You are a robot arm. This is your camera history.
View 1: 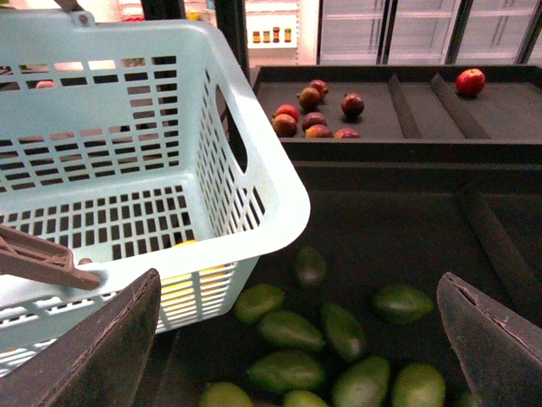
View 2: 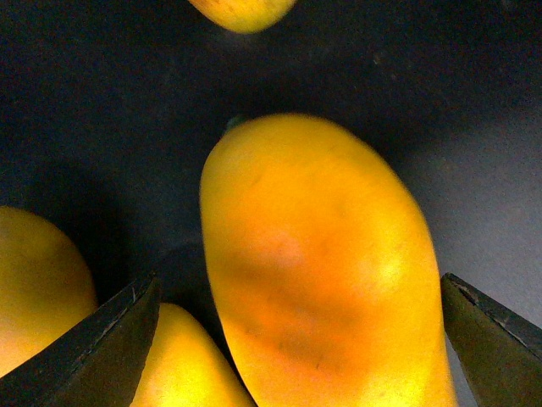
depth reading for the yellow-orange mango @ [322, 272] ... 7.4 centimetres
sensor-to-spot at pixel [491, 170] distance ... 11.8 centimetres
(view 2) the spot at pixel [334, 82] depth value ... 12.6 centimetres
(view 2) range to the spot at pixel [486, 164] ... 11.8 centimetres
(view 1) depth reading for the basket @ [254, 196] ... 25.3 centimetres
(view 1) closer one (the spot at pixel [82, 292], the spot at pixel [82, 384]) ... the spot at pixel [82, 384]
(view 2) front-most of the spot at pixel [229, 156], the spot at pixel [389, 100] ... the spot at pixel [229, 156]
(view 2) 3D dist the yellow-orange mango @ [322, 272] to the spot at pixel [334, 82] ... 8.1 centimetres
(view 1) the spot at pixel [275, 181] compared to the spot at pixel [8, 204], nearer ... the spot at pixel [275, 181]
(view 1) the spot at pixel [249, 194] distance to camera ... 25.9 centimetres
